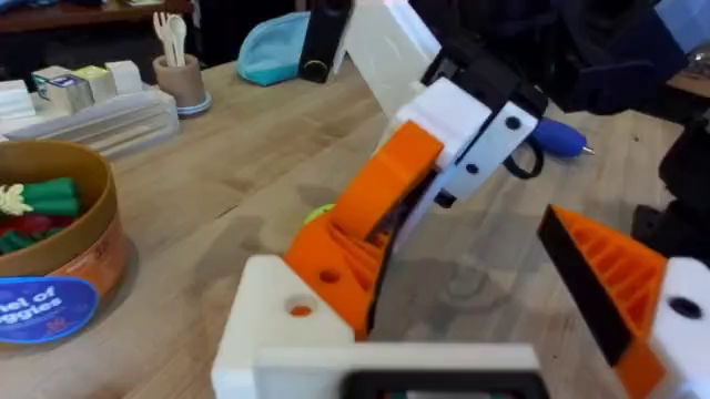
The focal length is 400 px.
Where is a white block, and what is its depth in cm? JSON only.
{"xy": [124, 70], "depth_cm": 48.9}
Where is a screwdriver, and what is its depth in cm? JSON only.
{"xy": [563, 142], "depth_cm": 58.9}
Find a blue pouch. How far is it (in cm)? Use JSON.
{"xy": [272, 45], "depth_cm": 68.0}
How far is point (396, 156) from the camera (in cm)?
16.4
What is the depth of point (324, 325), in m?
0.10
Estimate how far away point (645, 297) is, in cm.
11.6
